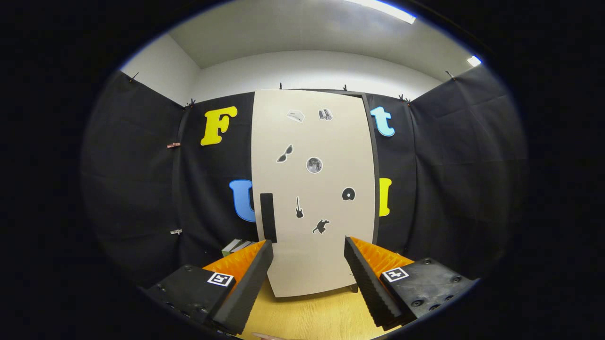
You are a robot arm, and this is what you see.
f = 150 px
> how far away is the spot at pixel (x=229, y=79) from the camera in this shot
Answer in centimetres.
87.8 centimetres
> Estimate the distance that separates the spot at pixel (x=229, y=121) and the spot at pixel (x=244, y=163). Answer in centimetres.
34.4 centimetres
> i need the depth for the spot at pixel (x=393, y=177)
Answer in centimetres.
94.1 centimetres
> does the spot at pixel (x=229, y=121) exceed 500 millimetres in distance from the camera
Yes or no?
yes
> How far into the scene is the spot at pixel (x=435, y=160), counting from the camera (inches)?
30.3 inches
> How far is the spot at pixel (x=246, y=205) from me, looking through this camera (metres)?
0.846 metres
